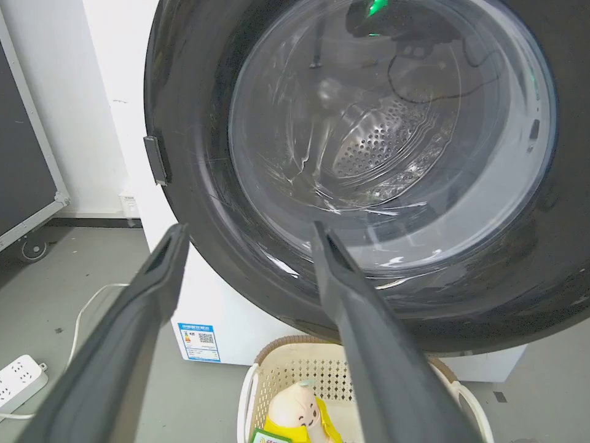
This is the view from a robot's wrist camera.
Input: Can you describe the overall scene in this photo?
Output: A white front-loading washing machine with a large dark-rimmed round door stands on a grey floor, with two dark gripper fingers reaching toward it. A cream basket holding a pale, doll-like item and something yellow sits in front of the machine. A white power strip with a cable lies on the floor to the left.
Input: Pick the farther one: the basket seen at [297, 370] or the door seen at [186, 184].
Output: basket
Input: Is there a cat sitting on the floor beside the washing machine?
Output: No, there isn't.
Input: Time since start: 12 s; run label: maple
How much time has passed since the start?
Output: 12 s
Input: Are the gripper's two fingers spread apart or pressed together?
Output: The two fingers are spread apart.
